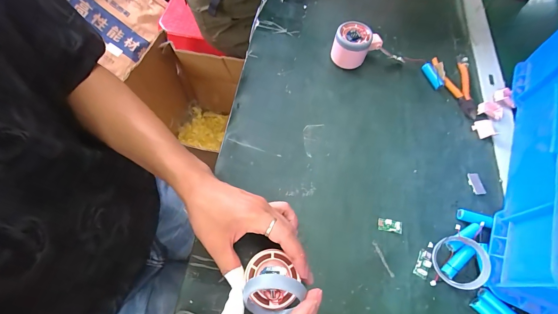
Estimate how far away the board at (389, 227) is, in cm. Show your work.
Opposite edges: (377, 223), (402, 228)
True span ≈ 3.2 cm
Span in the image = √((402 - 377)² + (228 - 223)²) = 25 px
Focal length ≈ 280 px
Distance = focal length × true span / span in the image = 280 × 3.2 / 25 = 35.8 cm
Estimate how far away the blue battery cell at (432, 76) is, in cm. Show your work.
Opposite edges: (424, 63), (440, 87)
True span ≈ 4.8 cm
Span in the image = √((440 - 424)² + (87 - 63)²) = 29 px
Distance = focal length × true span / span in the image = 280 × 4.8 / 29 = 46.3 cm
